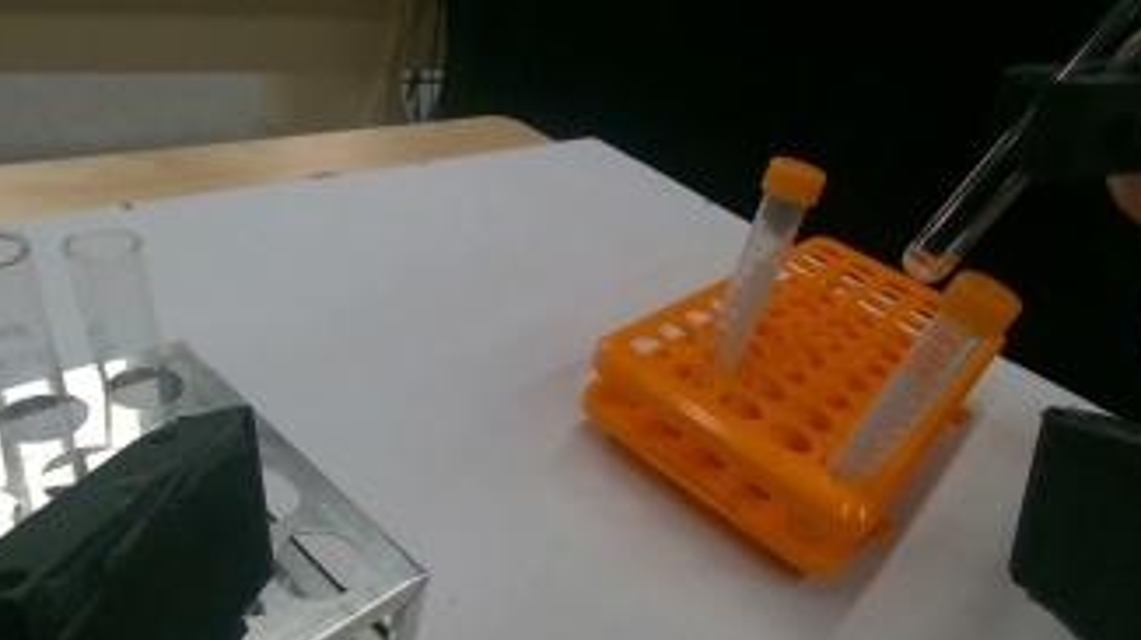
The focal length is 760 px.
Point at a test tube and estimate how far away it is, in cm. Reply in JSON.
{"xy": [792, 180], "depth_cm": 27.3}
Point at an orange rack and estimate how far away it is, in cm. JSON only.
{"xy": [736, 428], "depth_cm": 28.2}
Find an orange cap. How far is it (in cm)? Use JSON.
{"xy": [978, 306], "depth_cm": 22.4}
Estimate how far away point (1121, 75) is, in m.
0.186
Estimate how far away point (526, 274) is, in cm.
43.8
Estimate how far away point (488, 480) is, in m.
0.300
